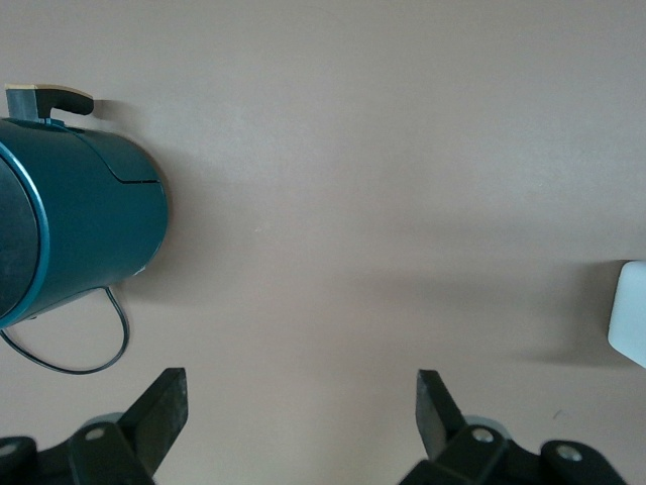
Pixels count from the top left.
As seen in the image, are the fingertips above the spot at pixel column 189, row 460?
yes
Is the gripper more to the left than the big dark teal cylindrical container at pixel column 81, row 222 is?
no
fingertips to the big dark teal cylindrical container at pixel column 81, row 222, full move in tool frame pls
left: 24.2 cm, up: 6.6 cm, forward: 24.2 cm
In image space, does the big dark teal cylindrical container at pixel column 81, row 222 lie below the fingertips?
no
